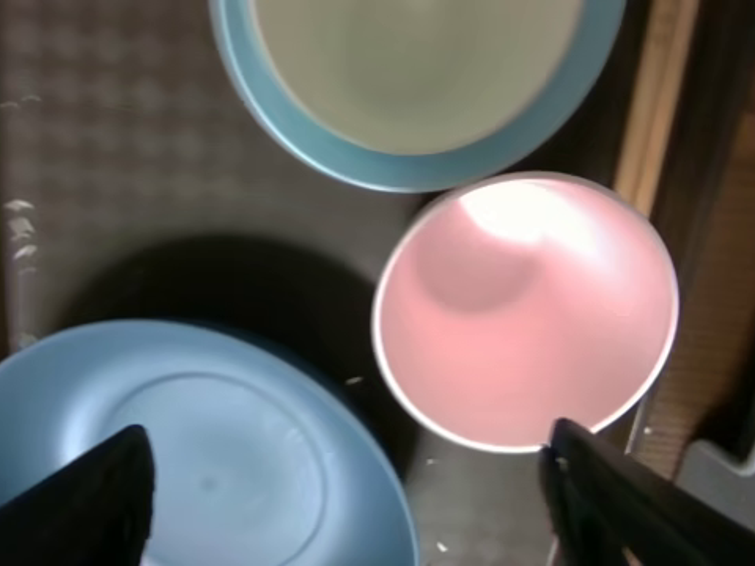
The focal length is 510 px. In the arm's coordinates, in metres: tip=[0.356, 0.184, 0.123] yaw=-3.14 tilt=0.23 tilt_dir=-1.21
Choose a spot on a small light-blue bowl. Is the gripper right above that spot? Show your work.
Small light-blue bowl: pixel (395, 173)
Where the gripper would land: (365, 297)
Gap right in the image ≈ 0.010 m
Gap up in the image ≈ 0.054 m
Image right, in the arm's axes = (cos(yaw), sin(yaw)) = (cos(-3.14), sin(-3.14)) = (-1.000, -0.002)
Image up, in the arm's axes = (-sin(yaw), cos(yaw)) = (0.002, -1.000)
Move = gap right × image right + gap up × image up = 0.010 × (-1.000, -0.002) + 0.054 × (0.002, -1.000) = (-0.010, -0.054) m
Goal = tip + move = (0.356, 0.184) + (-0.010, -0.054) = (0.346, 0.130) m
Length of the move = √((-0.010)² + (-0.054)²) = 0.055 m
Lined up (within 0.02 m)? 0.055 ≥ 0.02, so no
